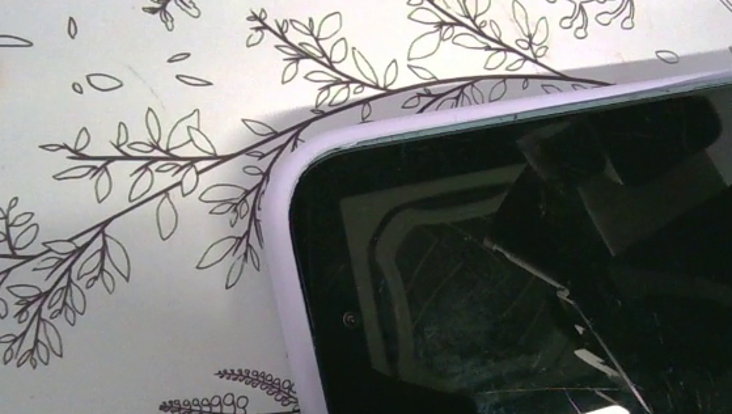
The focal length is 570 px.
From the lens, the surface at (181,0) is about 4.0 in away.
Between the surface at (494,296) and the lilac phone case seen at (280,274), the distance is 1.5 in.
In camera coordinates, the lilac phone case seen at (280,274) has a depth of 3.6 in.
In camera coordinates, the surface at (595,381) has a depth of 4.2 in.
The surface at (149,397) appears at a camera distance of 3.6 in.
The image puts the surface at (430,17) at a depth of 4.5 in.
